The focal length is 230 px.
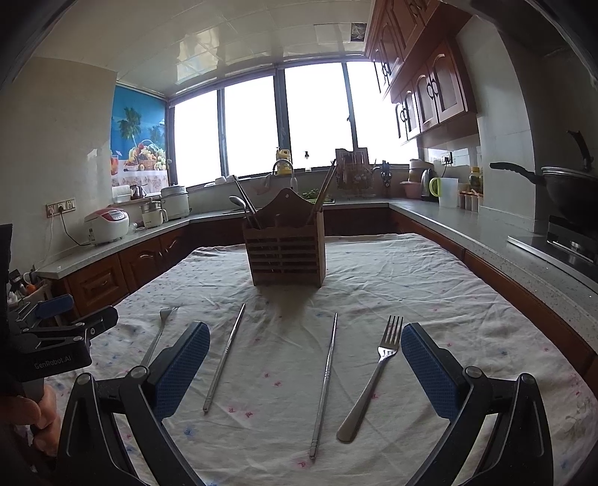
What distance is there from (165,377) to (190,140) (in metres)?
2.746

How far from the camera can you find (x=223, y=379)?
21.7cm

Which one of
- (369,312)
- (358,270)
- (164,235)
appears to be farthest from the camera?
(164,235)

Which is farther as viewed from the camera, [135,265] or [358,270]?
[135,265]

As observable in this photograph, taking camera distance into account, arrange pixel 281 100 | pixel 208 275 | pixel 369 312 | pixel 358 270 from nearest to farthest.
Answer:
pixel 369 312 → pixel 358 270 → pixel 208 275 → pixel 281 100

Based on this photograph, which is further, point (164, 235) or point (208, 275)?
point (164, 235)

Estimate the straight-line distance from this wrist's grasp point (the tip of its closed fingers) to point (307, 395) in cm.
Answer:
11.7

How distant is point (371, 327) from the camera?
0.951 feet

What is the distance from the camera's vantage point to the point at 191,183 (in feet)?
7.460

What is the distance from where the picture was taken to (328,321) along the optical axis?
1.047 feet

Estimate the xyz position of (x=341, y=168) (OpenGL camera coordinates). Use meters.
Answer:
(0.294, 0.686, -1.697)

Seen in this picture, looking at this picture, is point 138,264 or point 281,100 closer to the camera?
point 138,264

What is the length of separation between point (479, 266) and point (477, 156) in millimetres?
1072

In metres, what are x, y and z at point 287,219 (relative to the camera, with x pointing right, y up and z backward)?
(-0.032, 0.073, -0.445)

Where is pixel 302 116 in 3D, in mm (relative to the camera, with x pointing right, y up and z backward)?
(-16, 1355, -1943)

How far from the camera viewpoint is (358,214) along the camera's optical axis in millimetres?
1409

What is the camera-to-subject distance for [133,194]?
1.551 meters

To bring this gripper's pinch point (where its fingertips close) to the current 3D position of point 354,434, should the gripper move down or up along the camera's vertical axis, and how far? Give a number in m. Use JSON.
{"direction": "down", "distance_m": 0.109}

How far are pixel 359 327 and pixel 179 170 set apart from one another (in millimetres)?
2688

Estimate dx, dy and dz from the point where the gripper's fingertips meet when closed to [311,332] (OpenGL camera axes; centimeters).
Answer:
(0.9, -6.5, -16.7)

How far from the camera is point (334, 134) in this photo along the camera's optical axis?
1.951 m

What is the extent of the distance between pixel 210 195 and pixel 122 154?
1.023 metres

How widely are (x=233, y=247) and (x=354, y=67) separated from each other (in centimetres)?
221.9

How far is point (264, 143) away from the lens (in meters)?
2.071

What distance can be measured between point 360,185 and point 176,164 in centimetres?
204.4

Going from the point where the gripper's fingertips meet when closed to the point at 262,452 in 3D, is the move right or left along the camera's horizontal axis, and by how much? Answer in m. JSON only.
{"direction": "left", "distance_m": 0.034}

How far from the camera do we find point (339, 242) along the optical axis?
71.1 centimetres
